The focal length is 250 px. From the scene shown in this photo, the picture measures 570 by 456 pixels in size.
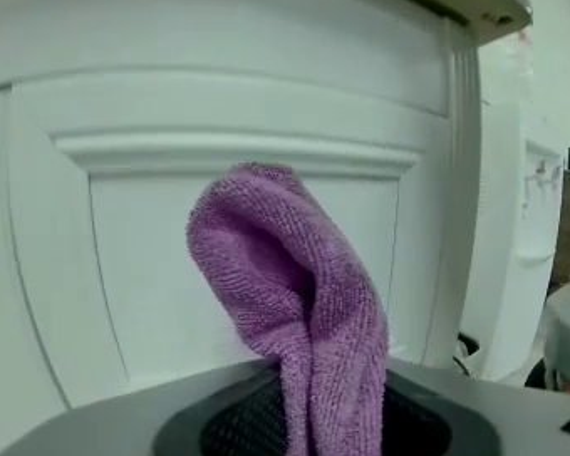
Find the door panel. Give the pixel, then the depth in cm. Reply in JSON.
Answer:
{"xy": [155, 262], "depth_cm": 13.5}

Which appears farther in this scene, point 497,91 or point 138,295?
point 497,91

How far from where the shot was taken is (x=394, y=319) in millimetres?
187

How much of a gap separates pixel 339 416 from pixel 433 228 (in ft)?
0.542

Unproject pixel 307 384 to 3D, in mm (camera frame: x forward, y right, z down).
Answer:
(76, 7, 53)

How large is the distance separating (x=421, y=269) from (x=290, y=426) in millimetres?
161

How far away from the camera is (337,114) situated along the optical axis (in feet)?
0.479

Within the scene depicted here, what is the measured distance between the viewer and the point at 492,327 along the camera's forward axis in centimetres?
51.8

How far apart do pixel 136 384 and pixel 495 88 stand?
95.8 centimetres

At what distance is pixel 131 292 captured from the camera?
13.4cm

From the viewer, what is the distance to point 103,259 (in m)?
0.127

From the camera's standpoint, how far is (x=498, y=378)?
0.561 metres

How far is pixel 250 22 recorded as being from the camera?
0.411 ft

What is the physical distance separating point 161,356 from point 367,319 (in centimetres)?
13.5

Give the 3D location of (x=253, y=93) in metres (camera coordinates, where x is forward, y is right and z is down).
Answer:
(0.133, -0.019, -0.075)

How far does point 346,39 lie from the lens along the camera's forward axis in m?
0.141

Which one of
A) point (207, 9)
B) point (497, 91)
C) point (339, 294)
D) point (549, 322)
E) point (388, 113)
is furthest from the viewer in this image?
point (549, 322)

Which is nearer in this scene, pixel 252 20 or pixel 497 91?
pixel 252 20

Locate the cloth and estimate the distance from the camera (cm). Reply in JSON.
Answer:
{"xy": [302, 307], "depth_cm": 8.6}
